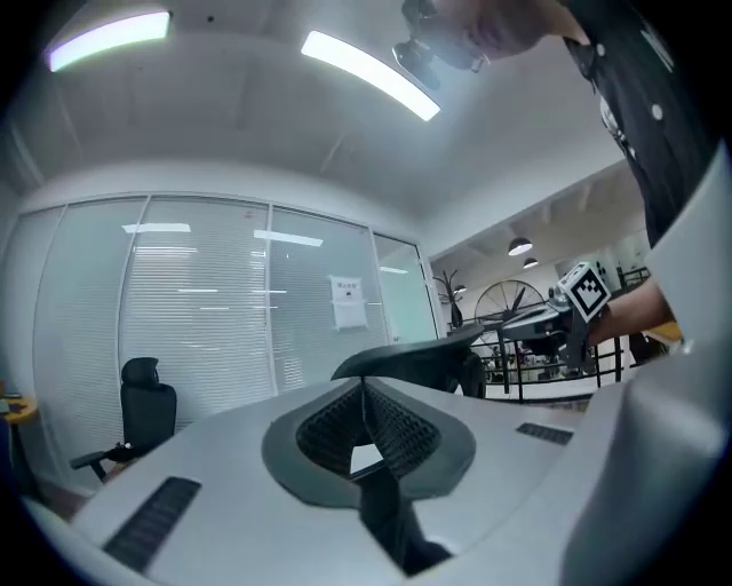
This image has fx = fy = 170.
Question: How far into the scene is pixel column 275, row 268, counting from the camera, in metres?
Answer: 1.19 metres

Question: How far is pixel column 337, row 322 from where the picture was taken, in metres?
Answer: 1.40 metres

Question: Pixel column 413, row 246: more than 1.6 metres from the lens or not?
Answer: Yes

Question: Work out how far pixel column 252, row 207 is from the camera's viewpoint. [metres]
Answer: 1.16 metres

Question: Depth estimate for pixel column 368, row 319, please. [metres]
Answer: 1.59 metres

Question: Distance of pixel column 514, row 377 from the lens, in metres?
Answer: 1.79 metres

Question: Kindly provide the distance between pixel column 252, row 207 and pixel column 424, row 253. [metres]
Answer: 2.21 metres

